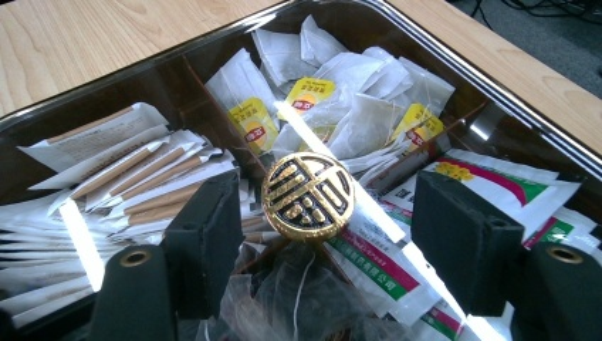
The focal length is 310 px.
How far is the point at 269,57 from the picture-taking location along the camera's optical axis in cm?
19.0

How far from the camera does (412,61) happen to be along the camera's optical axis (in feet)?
0.630

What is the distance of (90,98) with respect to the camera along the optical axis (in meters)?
0.164

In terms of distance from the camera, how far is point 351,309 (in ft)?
0.373

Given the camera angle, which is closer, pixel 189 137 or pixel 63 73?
pixel 189 137

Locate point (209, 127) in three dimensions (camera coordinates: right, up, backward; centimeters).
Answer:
(-5.8, 2.7, -19.5)

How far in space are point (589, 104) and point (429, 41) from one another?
6.22 inches

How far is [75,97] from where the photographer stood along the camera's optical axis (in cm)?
16.1

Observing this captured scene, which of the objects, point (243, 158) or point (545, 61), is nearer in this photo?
point (243, 158)

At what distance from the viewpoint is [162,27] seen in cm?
27.8

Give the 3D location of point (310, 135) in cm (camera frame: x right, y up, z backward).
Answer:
(0.5, 1.8, -16.0)

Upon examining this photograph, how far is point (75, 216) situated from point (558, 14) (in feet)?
6.068

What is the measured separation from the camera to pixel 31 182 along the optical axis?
16.2cm

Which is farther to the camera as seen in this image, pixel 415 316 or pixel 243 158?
pixel 243 158

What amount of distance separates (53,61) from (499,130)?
33.9 centimetres

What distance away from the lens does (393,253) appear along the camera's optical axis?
0.463ft

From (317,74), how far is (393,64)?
1.82 inches

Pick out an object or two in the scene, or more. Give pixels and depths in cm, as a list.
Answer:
- gold knob (308, 196): 12.3 cm
